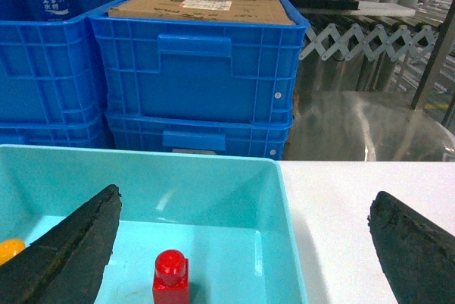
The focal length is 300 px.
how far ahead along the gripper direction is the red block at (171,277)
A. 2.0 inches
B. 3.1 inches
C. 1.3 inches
B
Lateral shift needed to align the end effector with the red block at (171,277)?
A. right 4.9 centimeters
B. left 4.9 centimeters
B
